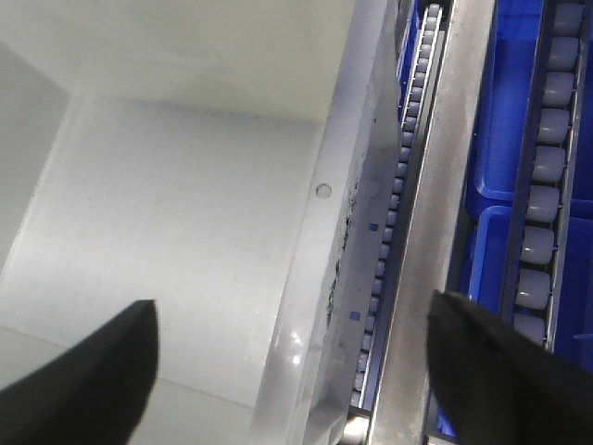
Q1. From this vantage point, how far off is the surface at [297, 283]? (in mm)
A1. Approximately 188mm.

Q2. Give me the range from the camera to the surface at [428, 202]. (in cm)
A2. Approximately 37.0cm.

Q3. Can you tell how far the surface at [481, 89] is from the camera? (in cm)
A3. Approximately 39.8cm.

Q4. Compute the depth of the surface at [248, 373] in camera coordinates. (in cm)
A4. Approximately 37.4cm.

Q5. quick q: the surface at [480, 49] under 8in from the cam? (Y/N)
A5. N.

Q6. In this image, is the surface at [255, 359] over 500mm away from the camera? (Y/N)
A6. N.

